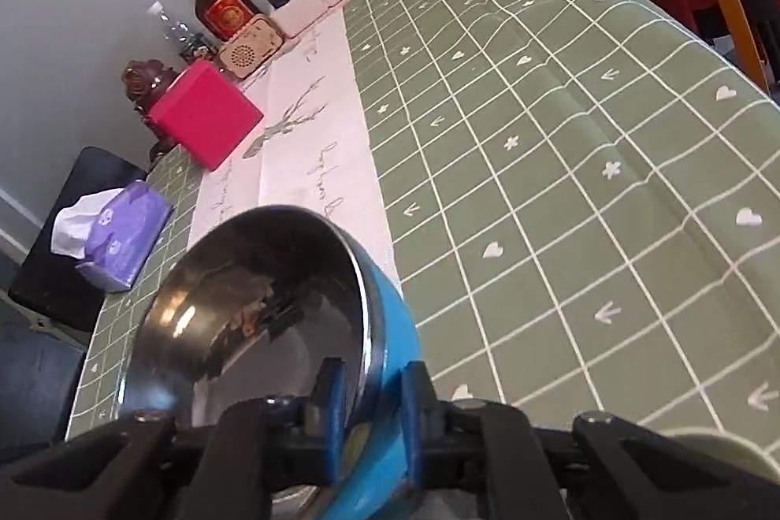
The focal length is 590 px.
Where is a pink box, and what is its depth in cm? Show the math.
Position in the image: (207, 114)
Edge pixels: (179, 143), (233, 84)
Size in the image = sqrt((233 - 179)^2 + (143 - 84)^2) = 80 px
Real size ≈ 11.6 cm
Distance = focal length * real size / size in the image = 590 * 11.6 / 80 = 85.5 cm
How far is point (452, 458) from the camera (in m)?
0.091
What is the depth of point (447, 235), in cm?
44.4
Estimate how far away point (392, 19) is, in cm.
79.3
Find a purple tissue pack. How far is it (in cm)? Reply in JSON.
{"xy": [128, 224], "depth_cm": 81.0}
